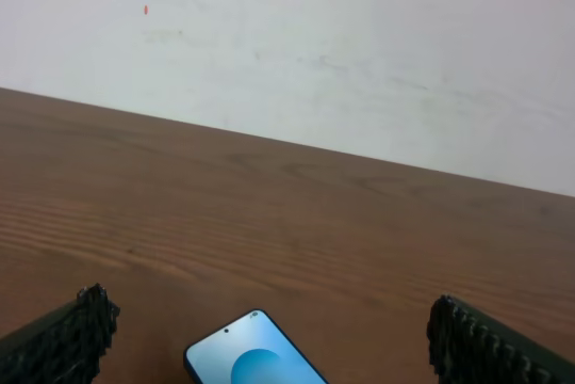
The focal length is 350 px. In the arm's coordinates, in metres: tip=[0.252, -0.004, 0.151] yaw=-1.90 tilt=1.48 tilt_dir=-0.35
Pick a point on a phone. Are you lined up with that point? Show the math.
Phone: pixel (248, 353)
Going straight down, the gripper lands: below the image
Offset right in the image ≈ 0.015 m
Offset up in the image ≈ 0.092 m
Image right, in the arm's axes = (cos(yaw), sin(yaw)) = (cos(-1.90), sin(-1.90)) = (-0.323, -0.946)
Image up, in the arm's axes = (-sin(yaw), cos(yaw)) = (0.946, -0.323)
Move = offset right × image right + offset up × image up = 0.015 × (-0.323, -0.946) + 0.092 × (0.946, -0.323) = (0.082, -0.044) m
Target = tip + move = (0.252, -0.004) + (0.082, -0.044) = (0.334, -0.048) m
Length of the move = √(0.082² + (-0.044)²) = 0.093 m
Lined up (within 0.02 m)? 0.093 ≥ 0.02, so no
